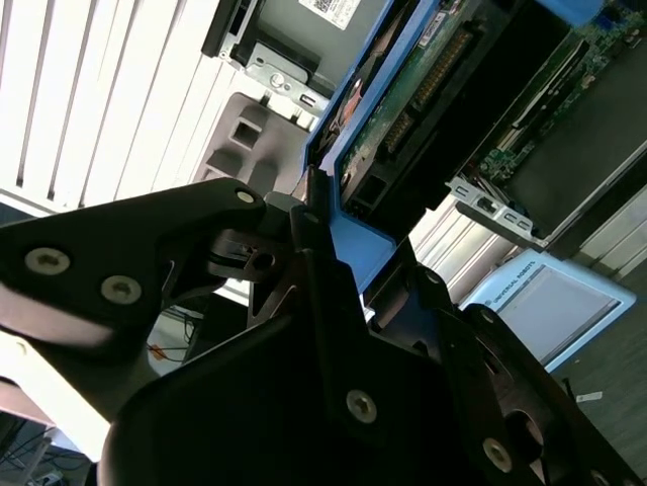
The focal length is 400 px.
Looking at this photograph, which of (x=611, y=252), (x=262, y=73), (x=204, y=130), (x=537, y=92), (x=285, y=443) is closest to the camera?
(x=285, y=443)

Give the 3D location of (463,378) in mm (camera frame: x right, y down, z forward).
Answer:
(30, 29, 85)

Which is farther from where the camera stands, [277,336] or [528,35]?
[528,35]

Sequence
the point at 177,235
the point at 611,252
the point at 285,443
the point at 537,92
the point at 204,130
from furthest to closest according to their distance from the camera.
the point at 611,252, the point at 204,130, the point at 537,92, the point at 177,235, the point at 285,443

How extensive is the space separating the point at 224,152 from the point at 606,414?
7.990 feet

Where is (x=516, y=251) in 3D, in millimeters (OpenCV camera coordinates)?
(267, 15, 548)

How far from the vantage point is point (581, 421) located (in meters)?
0.09

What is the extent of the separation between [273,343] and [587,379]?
2336mm

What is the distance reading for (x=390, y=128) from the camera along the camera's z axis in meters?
0.12

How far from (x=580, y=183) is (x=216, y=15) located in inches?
13.37

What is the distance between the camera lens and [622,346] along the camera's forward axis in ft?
5.91

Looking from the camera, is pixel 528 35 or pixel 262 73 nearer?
pixel 528 35

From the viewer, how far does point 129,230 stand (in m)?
0.08

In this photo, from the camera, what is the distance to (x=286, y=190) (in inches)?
20.31

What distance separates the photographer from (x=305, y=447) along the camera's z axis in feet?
0.20

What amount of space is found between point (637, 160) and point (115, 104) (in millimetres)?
532

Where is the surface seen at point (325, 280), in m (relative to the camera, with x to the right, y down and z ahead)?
(0.001, 0.009, 0.090)

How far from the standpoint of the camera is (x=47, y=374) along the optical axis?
0.06 metres

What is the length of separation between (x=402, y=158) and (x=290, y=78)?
19.8cm

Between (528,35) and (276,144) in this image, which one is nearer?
(528,35)

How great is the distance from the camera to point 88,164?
51.2 centimetres

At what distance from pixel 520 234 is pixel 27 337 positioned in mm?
370

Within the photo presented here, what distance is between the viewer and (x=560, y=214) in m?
0.37
